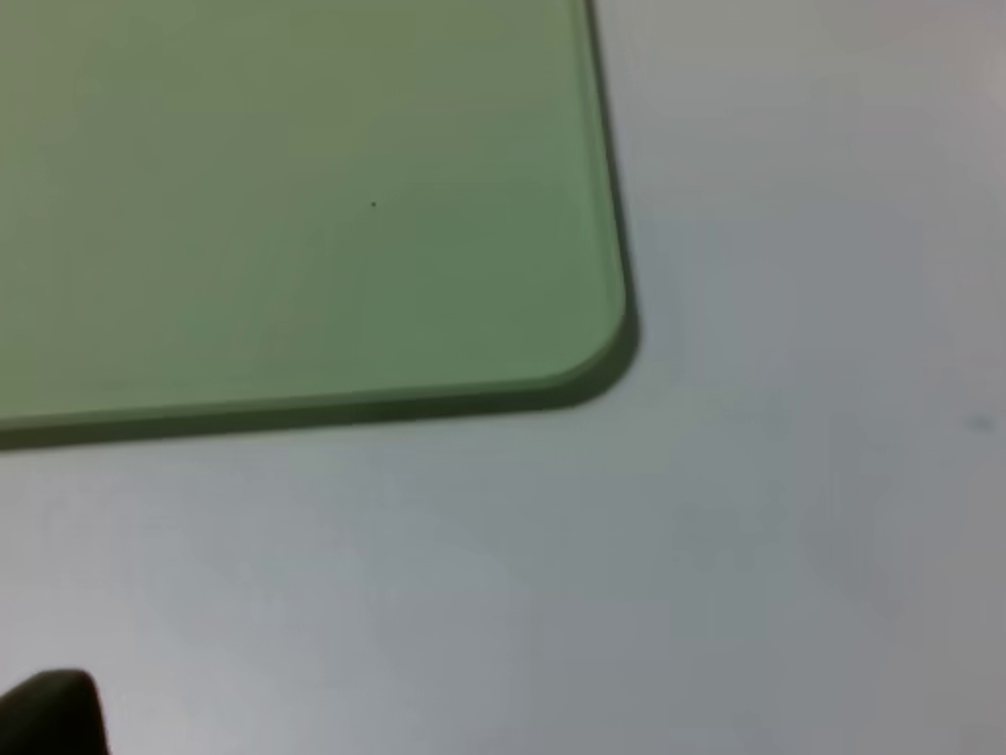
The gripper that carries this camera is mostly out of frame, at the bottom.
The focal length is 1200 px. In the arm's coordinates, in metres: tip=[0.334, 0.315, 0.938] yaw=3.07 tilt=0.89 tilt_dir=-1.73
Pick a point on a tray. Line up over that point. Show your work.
Tray: at (264, 183)
Where the gripper would land: below the picture
Offset right in the picture ≈ -0.083 m
Offset up in the picture ≈ 0.256 m
Picture right, in the arm's axes = (cos(yaw), sin(yaw)) = (cos(3.07), sin(3.07)) = (-0.997, 0.072)
Picture up, in the arm's axes = (-sin(yaw), cos(yaw)) = (-0.072, -0.997)
Move = offset right · picture right + offset up · picture up = -0.083 · (-0.997, 0.072) + 0.256 · (-0.072, -0.997) = (0.064, -0.261) m
Goal = tip + move = (0.334, 0.315) + (0.064, -0.261) = (0.398, 0.054) m
Distance to move = √(0.064² + (-0.261)²) = 0.269 m
Lined up before moving (within 0.02 m)? 0.269 ≥ 0.02, so no
